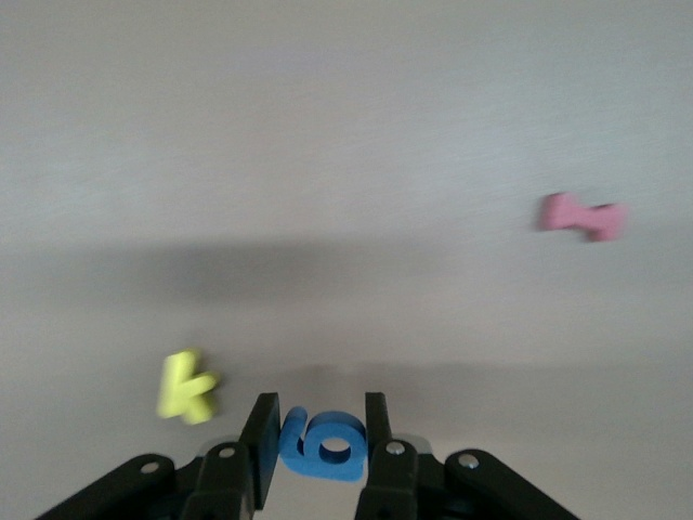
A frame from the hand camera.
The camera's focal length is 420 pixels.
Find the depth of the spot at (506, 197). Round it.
around 8 inches

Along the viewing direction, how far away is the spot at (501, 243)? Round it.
around 8 inches

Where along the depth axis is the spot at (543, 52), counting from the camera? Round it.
around 7 inches

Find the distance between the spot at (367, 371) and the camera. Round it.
around 8 inches

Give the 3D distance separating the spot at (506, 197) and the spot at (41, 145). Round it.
around 9 inches

